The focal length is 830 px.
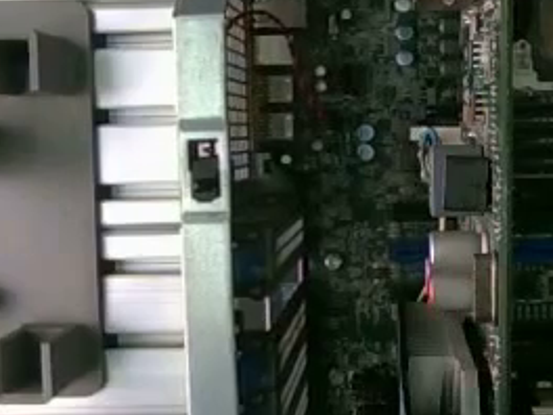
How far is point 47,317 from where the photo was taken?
45.8 cm

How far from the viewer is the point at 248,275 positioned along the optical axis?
0.311m

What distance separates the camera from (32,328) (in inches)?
17.75

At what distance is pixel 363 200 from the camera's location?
1.347 ft

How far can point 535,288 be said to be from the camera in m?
0.401

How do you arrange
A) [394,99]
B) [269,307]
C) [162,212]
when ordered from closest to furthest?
[269,307]
[394,99]
[162,212]

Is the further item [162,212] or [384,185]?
[162,212]

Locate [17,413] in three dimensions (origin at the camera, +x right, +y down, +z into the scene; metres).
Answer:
(-0.137, 0.110, 0.472)

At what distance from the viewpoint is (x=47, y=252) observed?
455 mm

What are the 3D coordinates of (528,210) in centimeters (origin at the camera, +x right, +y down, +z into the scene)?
(12.5, 0.2, 39.7)

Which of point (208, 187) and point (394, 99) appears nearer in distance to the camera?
point (208, 187)

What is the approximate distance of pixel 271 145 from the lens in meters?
0.402

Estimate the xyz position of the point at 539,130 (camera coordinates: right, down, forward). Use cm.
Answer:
(12.9, -3.7, 39.2)

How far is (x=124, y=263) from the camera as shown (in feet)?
1.490

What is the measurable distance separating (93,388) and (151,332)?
0.137ft

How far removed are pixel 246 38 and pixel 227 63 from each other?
0.358 feet

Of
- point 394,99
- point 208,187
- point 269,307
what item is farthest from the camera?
point 394,99

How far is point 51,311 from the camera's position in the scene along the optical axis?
0.458m

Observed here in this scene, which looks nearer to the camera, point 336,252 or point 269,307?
point 269,307

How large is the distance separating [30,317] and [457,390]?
0.370 metres

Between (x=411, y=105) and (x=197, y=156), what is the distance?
16.3cm

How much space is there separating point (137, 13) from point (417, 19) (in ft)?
0.483
